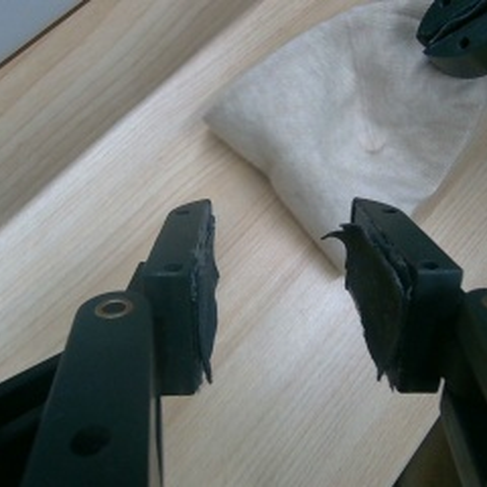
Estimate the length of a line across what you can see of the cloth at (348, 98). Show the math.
Physical size ≈ 8.1 cm
Edges: (296, 37), (429, 193)
Size in pixels = √((429 − 296)² + (193 − 37)²) = 205 px
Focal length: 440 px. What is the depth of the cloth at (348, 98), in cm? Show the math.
Depth = focal length × physical size ÷ size in pixels = 440 × 8.1 ÷ 205 = 17.4 cm
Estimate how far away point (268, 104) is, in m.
0.153
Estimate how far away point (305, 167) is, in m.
0.161
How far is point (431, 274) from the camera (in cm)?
7.2
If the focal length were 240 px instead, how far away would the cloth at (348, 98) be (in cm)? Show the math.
Depth = focal length × physical size ÷ size in pixels = 240 × 8.1 ÷ 205 = 9.5 cm
